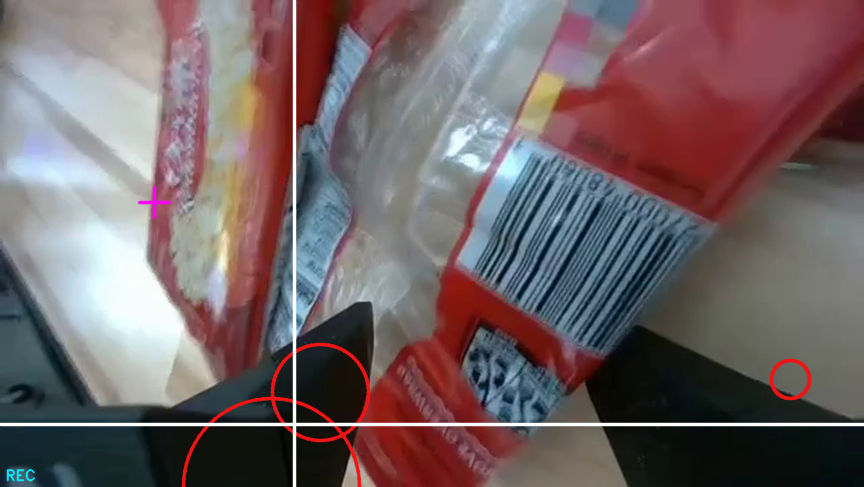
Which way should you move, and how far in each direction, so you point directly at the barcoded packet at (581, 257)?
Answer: right by 13 millimetres, then up by 28 millimetres
